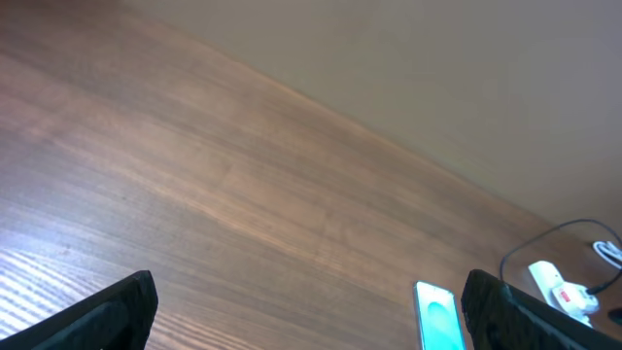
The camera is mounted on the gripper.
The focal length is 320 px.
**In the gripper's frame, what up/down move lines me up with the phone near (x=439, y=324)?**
down: 30.7 centimetres

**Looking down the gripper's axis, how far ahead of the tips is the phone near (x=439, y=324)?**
approx. 23.1 centimetres

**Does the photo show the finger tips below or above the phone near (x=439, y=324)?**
above

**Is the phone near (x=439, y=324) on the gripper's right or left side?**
right

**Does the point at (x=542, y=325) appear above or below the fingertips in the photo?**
below

